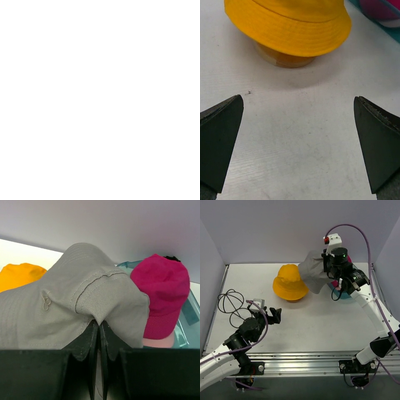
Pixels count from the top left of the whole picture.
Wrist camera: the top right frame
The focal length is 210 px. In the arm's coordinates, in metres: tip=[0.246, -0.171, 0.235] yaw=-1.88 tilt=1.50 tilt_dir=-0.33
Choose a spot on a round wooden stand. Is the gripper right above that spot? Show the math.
Round wooden stand: pixel (281, 57)
Where the gripper would land: (268, 164)
Error right in the image ≈ 0.001 m
Error up in the image ≈ 0.193 m
Image right, in the arm's axes = (cos(yaw), sin(yaw)) = (cos(-1.88), sin(-1.88)) = (-0.304, -0.953)
Image up, in the arm's axes = (-sin(yaw), cos(yaw)) = (0.953, -0.304)
Move = error right · image right + error up · image up = 0.001 · (-0.304, -0.953) + 0.193 · (0.953, -0.304) = (0.184, -0.060) m
Goal = tip + move = (0.246, -0.171) + (0.184, -0.060) = (0.430, -0.231) m
Length of the move = √(0.184² + (-0.060)²) = 0.194 m
Lined up (within 0.02 m)? 0.194 ≥ 0.02, so no
